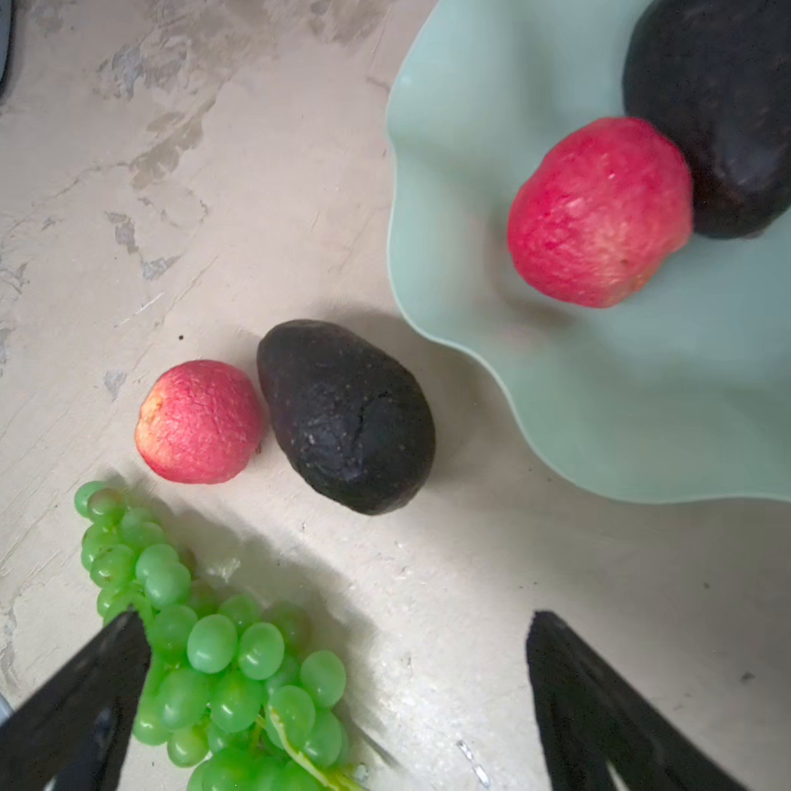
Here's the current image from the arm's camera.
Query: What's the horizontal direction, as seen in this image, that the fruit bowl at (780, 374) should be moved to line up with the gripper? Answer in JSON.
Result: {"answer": "left"}
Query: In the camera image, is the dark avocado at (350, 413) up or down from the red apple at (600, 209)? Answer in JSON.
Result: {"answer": "down"}
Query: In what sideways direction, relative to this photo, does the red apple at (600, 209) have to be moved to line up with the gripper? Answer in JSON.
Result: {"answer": "left"}
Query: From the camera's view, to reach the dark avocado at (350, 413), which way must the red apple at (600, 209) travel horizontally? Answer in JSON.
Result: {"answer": "left"}
